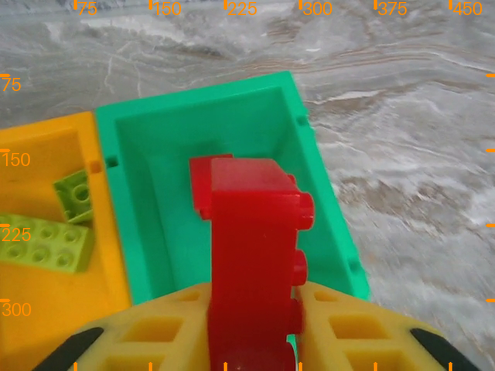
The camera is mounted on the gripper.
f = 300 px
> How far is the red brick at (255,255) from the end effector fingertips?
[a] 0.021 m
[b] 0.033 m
b
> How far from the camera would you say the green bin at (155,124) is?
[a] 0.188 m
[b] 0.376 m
a
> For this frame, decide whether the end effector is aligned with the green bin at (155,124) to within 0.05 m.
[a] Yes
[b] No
b
